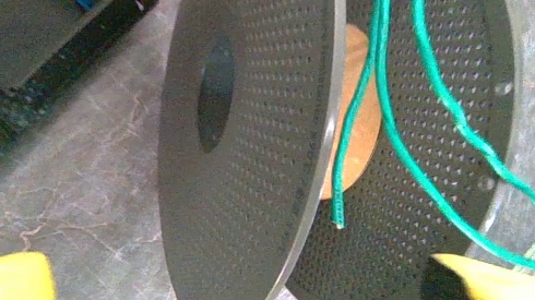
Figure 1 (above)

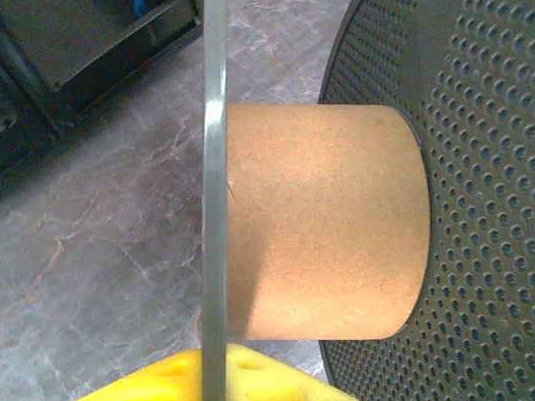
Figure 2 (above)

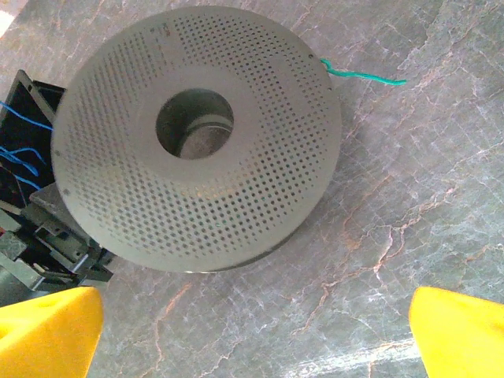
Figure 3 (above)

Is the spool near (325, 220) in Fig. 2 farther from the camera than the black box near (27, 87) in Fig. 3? no
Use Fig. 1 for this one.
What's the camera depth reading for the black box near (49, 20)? 10.8 in
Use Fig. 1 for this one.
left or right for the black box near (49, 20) left
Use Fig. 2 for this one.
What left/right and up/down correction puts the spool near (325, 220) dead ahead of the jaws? right: 1.2 in, up: 0.8 in
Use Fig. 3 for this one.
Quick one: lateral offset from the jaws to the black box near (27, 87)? left: 10.3 in
